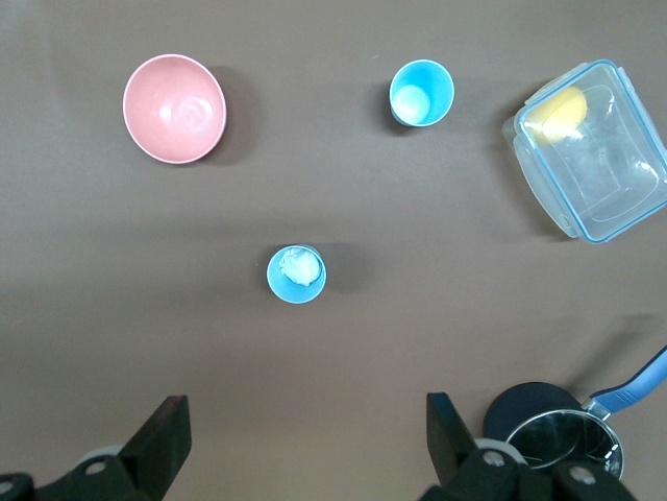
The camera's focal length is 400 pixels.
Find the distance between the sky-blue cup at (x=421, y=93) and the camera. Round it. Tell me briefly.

Approximately 0.55 m.

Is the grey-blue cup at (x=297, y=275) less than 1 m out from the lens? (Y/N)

Y

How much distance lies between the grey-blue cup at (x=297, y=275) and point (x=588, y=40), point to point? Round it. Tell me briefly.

Around 0.51 m.

